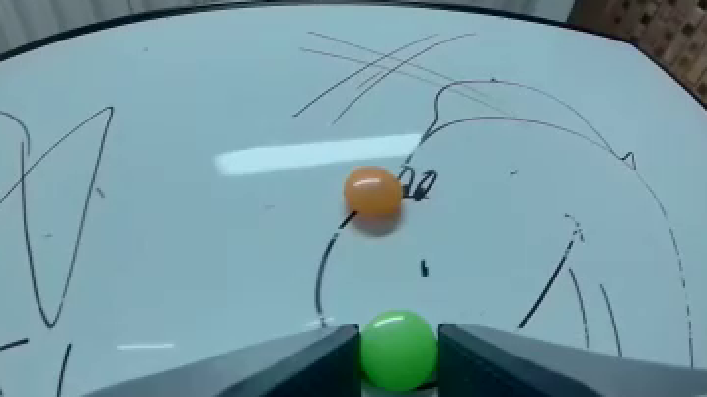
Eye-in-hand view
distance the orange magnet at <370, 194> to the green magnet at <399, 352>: 7.2 centimetres
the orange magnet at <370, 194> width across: 2.8 centimetres
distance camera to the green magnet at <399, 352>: 11.0 centimetres
